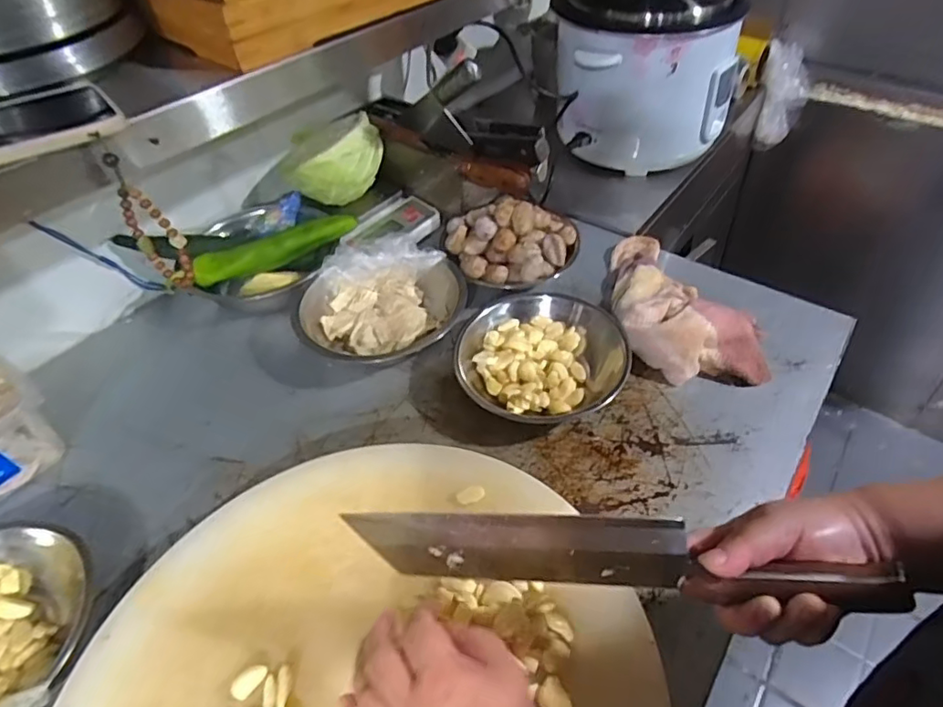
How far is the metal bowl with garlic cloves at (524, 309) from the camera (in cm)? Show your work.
Edge pixels: (452, 359), (631, 359)
Physical size ≈ 20.4 cm
Apparent size = 631 - 452 = 179 px
Focal length ≈ 570 px
Depth = focal length × physical size / apparent size = 570 × 20.4 / 179 = 65.0 cm
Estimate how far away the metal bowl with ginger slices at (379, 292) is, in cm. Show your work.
Edge pixels: (299, 303), (465, 303)
Physical size ≈ 20.7 cm
Apparent size = 465 - 299 = 166 px
Depth = focal length × physical size / apparent size = 570 × 20.7 / 166 = 71.1 cm
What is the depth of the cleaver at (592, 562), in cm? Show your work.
Edge pixels: (353, 530), (906, 584)
Physical size ≈ 33.9 cm
Apparent size = √((906 - 353)² + (584 - 530)²) = 556 px
Depth = focal length × physical size / apparent size = 570 × 33.9 / 556 = 34.8 cm
